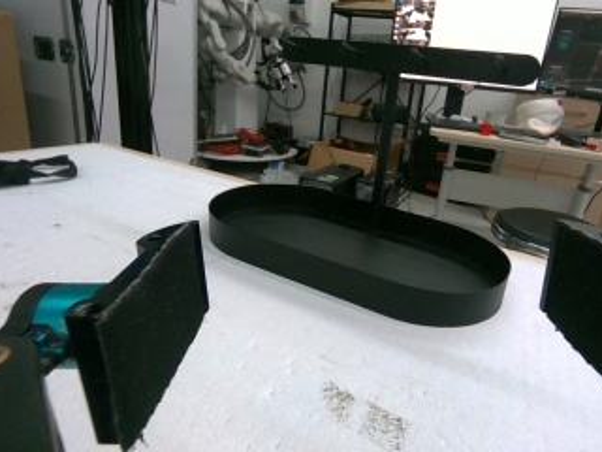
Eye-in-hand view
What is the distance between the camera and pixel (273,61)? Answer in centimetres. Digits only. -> 309.9
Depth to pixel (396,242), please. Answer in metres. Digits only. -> 0.439
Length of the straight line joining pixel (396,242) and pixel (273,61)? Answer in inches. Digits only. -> 116.4
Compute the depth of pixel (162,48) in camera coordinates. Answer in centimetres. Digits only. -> 229.1
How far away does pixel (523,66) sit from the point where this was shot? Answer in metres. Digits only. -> 0.313
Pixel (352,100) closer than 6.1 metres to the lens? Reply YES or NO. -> YES
